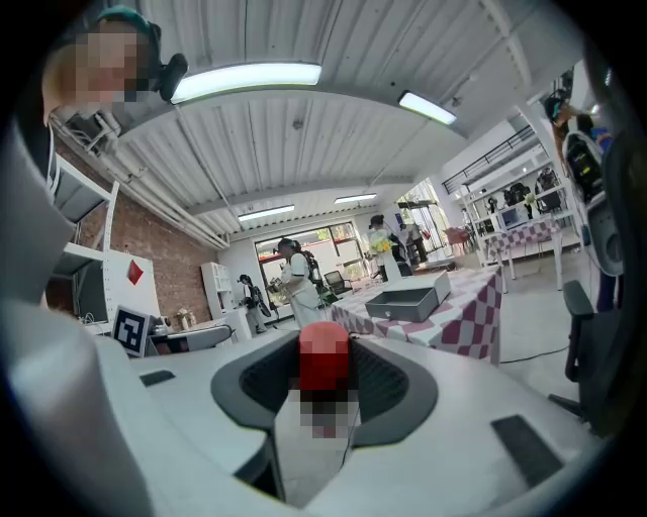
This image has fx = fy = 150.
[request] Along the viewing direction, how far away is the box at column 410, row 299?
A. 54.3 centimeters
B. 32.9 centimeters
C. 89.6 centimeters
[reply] A
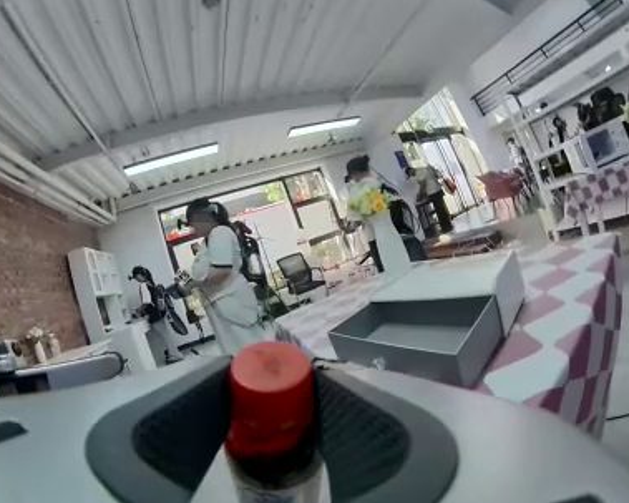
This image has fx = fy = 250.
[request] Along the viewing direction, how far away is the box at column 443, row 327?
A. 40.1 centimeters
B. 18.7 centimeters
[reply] A
